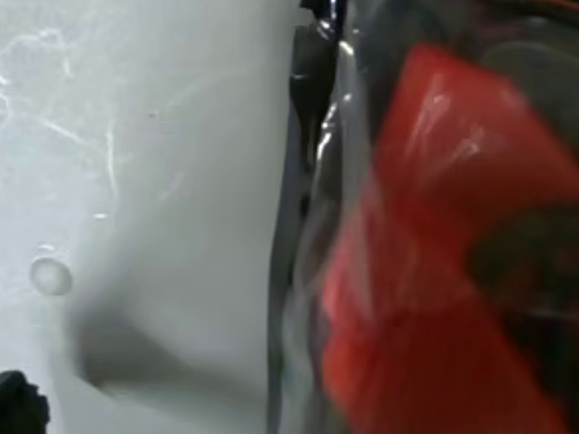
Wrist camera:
Determine whether the point at (x=119, y=66) or the point at (x=201, y=421) is closer to the camera.
A) the point at (x=119, y=66)
B) the point at (x=201, y=421)
A
please estimate depth for the point at (x=110, y=185)
A) 99 mm
B) 26 mm
C) 51 mm
D) 14 mm
A
Where along the depth axis is the point at (x=62, y=280), counting from the camera?
A) 155 mm
B) 107 mm
B
So how far is the point at (x=8, y=381) from the point at (x=110, y=185)?
A) 31 mm
B) 18 mm
A
Tell me how far into the scene the point at (x=8, y=381) sits, measured from the camera.
A) 50 mm
B) 93 mm
B
What's the camera depth reading for the point at (x=68, y=173)?
A) 99 mm
B) 59 mm
C) 21 mm
D) 35 mm
A
How far into the scene is the point at (x=177, y=167), counting from the camera?
A) 142 mm
B) 96 mm
C) 65 mm
B
